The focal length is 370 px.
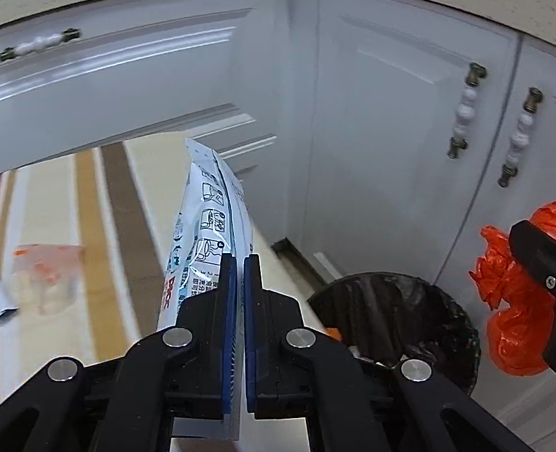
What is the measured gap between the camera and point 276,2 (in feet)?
1.76

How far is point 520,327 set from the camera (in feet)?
0.42

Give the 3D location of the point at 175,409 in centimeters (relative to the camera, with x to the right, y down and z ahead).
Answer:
(-2.1, 4.0, 7.0)

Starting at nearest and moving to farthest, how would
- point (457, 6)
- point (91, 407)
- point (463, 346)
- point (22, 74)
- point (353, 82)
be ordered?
point (91, 407) → point (457, 6) → point (22, 74) → point (463, 346) → point (353, 82)

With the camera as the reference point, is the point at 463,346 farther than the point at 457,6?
Yes

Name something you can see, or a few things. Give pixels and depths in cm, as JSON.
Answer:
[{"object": "orange bag", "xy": [514, 315], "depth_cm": 13.2}, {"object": "white printed wrapper", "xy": [208, 232], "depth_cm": 13.4}, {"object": "bin", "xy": [407, 309], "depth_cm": 54.5}]

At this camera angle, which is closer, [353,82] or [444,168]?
[444,168]

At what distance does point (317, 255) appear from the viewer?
2.785ft

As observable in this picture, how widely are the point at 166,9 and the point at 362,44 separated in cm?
29.2

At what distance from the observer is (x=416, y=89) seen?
43.4 cm

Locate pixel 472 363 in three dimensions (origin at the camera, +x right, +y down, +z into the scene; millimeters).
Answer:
(274, 200, 440)

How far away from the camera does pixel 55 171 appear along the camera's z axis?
0.35m

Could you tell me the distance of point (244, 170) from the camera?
73.3 centimetres

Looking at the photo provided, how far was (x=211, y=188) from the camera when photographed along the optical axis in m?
0.15

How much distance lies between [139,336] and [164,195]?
0.482 ft

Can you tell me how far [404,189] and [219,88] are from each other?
34.5 centimetres

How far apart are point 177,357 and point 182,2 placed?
1.730 feet

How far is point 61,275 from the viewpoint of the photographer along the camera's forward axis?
24.7cm
